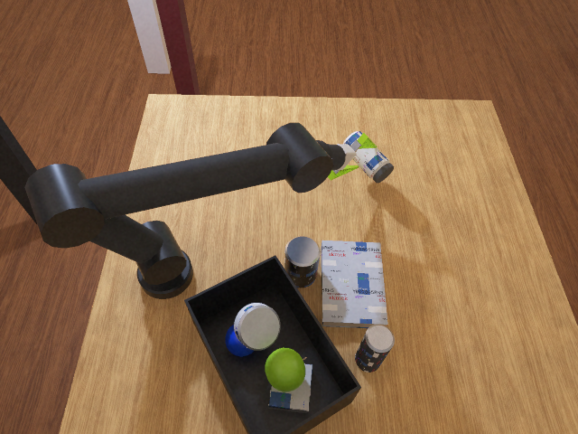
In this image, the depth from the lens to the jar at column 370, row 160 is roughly 1065 mm.
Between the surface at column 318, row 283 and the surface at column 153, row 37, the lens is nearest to the surface at column 318, row 283.
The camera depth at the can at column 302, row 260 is 913 mm.
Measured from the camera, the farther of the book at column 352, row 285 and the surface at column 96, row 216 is the book at column 352, row 285.
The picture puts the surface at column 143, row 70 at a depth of 2681 mm.
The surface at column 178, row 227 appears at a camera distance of 1082 mm.
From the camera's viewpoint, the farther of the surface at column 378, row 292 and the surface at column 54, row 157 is the surface at column 54, row 157.
